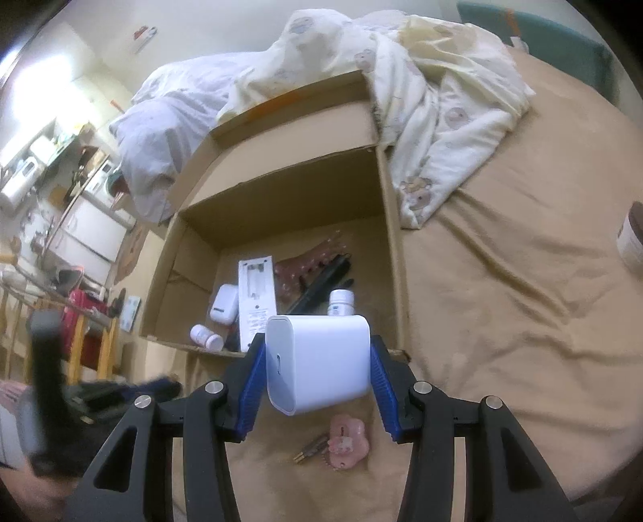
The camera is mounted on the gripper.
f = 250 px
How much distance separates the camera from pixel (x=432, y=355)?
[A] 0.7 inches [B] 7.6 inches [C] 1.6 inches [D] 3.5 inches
B
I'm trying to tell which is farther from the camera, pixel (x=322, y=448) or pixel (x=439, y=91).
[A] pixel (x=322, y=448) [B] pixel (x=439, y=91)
B
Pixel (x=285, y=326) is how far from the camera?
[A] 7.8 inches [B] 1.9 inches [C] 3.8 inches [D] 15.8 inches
C
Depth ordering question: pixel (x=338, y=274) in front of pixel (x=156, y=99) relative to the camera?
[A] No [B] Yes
B
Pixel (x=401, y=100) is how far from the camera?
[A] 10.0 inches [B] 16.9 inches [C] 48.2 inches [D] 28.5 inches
A
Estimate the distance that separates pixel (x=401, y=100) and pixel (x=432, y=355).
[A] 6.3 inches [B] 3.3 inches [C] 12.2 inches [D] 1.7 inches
C
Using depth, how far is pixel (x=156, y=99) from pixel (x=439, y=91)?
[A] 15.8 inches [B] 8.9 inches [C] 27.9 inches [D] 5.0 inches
C
